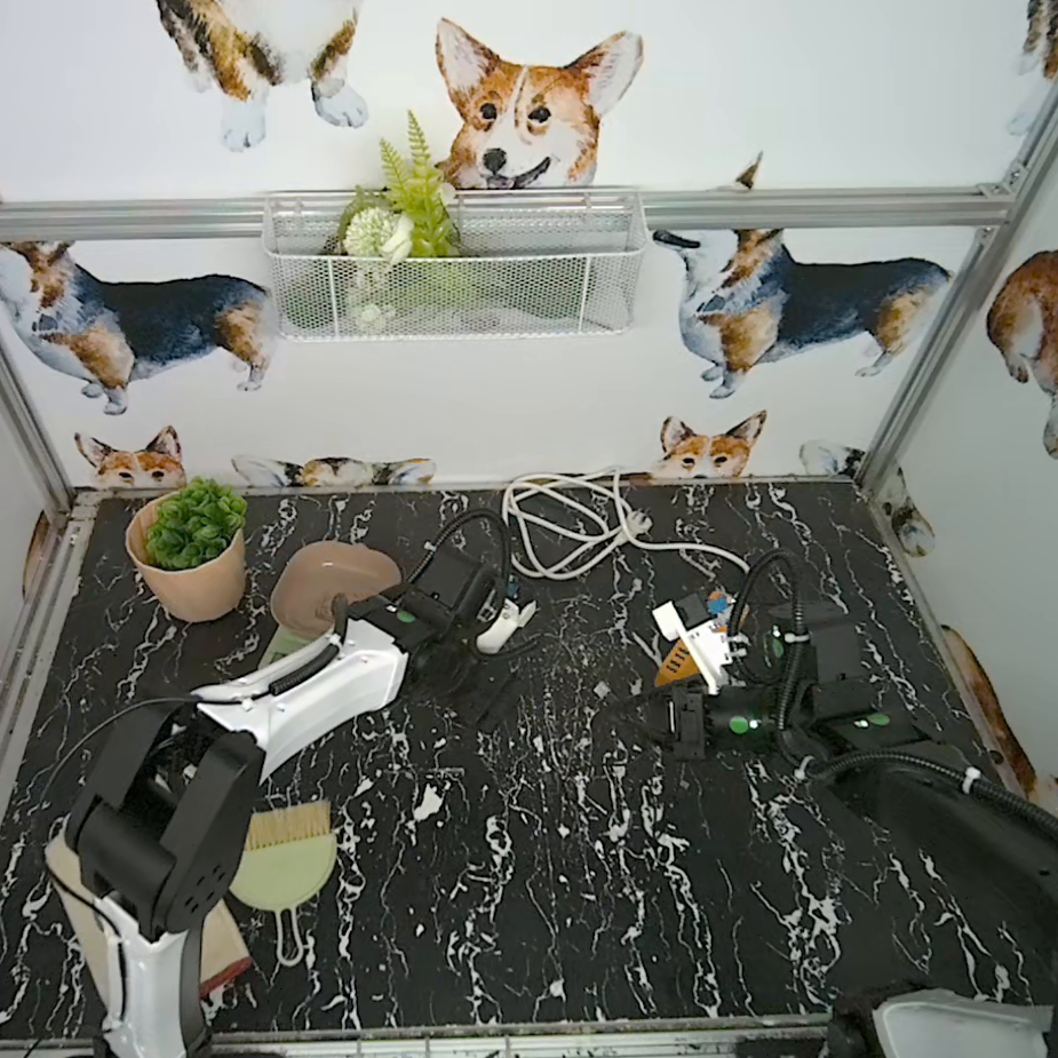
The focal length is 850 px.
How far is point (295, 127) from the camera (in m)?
0.888
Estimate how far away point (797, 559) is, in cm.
115.5
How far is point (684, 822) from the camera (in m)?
0.921
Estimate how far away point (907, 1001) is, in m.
0.646
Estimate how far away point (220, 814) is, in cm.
49.2
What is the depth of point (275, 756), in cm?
55.6
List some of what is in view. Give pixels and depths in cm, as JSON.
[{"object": "artificial fern with flower", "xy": [402, 227], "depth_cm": 82.9}, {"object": "terracotta pot with plant", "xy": [188, 545], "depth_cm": 102.1}]
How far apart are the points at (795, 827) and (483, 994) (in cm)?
37.9
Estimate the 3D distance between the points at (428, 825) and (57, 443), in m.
0.743
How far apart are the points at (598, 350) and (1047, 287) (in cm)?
49.2
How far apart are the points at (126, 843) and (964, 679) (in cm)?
103.7
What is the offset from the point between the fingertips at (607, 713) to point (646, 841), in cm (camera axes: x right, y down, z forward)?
5.9, 15.1, 8.7
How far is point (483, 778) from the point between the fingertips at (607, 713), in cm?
20.2
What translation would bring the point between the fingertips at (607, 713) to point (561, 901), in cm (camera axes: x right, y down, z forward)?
-3.8, 20.0, 4.9
